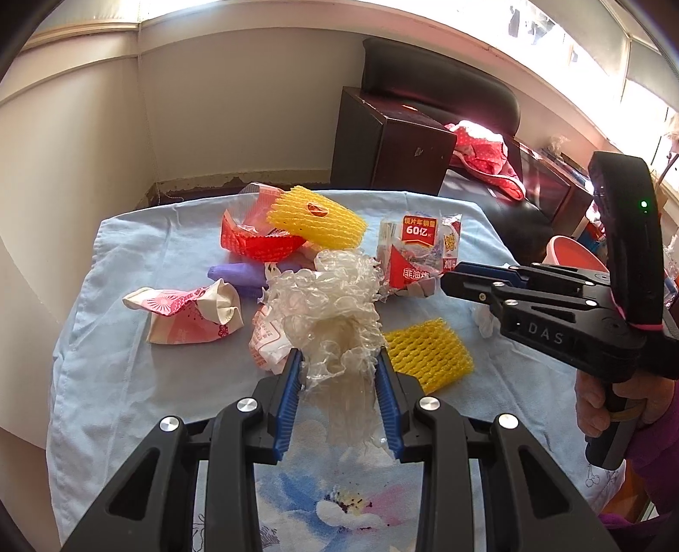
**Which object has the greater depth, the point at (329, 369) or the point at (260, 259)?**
point at (260, 259)

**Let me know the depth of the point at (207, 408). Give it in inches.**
5.6

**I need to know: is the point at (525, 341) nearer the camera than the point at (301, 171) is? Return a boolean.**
True

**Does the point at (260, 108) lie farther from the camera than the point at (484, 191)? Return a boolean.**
True

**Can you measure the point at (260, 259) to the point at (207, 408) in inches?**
4.9

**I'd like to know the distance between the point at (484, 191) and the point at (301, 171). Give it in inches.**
35.3

